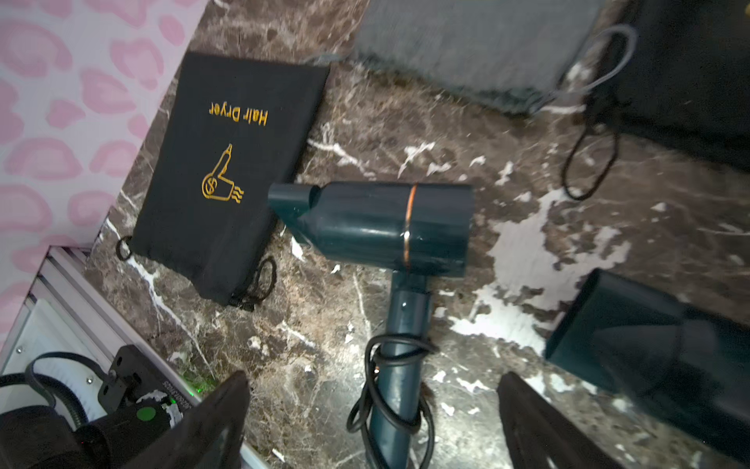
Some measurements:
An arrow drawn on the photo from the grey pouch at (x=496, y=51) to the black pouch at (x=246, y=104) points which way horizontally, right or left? left
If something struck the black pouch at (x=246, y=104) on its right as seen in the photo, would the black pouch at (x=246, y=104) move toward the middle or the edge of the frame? the edge
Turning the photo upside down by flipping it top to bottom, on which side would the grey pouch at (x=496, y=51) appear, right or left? right
